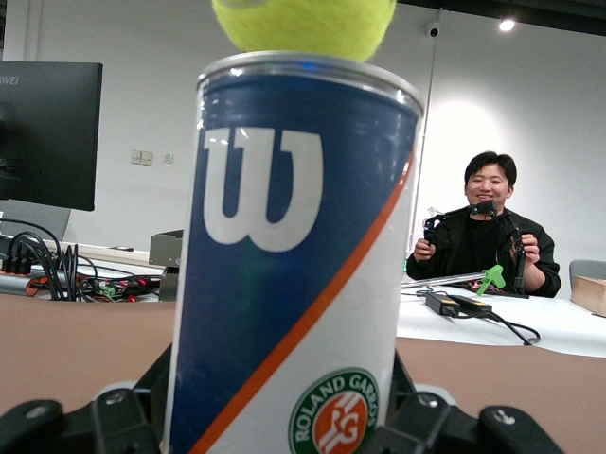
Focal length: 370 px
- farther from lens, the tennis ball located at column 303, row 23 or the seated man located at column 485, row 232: seated man
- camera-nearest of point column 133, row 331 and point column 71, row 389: point column 71, row 389
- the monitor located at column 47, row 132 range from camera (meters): 0.794
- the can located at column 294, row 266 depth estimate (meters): 0.092
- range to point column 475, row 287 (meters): 1.206
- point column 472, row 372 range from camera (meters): 0.469
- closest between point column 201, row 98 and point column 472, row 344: point column 201, row 98
